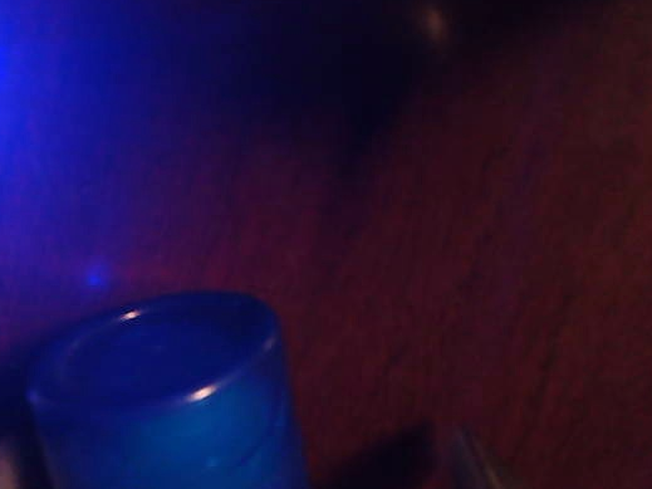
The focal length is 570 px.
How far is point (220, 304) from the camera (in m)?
0.098
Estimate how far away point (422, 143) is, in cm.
9.4
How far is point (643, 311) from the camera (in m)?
0.098
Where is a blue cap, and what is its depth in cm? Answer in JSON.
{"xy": [160, 400], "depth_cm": 7.7}
